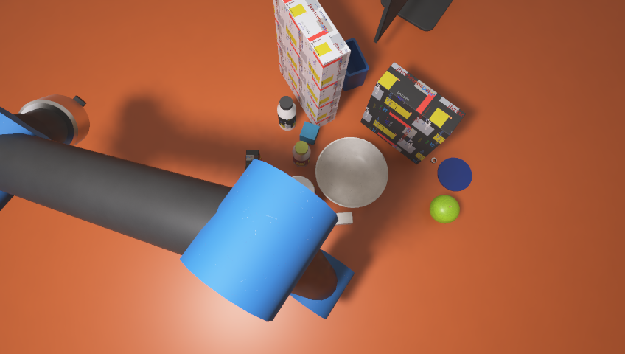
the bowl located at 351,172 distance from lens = 94.7 centimeters
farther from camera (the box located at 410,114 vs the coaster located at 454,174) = the coaster
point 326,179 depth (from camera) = 93.2 centimeters
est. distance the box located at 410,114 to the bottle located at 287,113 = 27.6 centimeters
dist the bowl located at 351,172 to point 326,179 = 6.9 centimeters
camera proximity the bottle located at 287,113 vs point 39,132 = point 39,132
